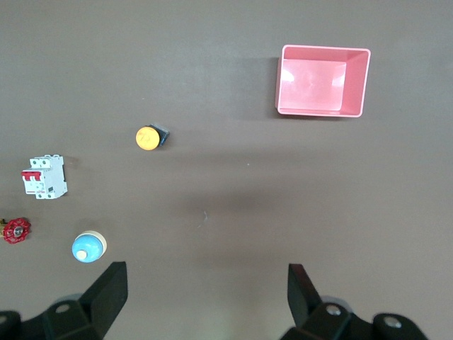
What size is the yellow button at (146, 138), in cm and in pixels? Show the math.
Real span ≈ 3.9 cm
Edge pixels: (136, 138), (159, 138)
Span in pixels = 159 − 136 = 23 px
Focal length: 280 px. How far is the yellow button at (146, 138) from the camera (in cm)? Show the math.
Distance from the camera = focal length × real span / span in pixels = 280 × 3.9 / 23 = 47.5 cm
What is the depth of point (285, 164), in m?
0.554
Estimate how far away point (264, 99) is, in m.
0.523
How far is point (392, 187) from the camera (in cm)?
57.0
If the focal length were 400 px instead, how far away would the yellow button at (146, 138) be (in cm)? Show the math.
Distance from the camera = focal length × real span / span in pixels = 400 × 3.9 / 23 = 67.8 cm
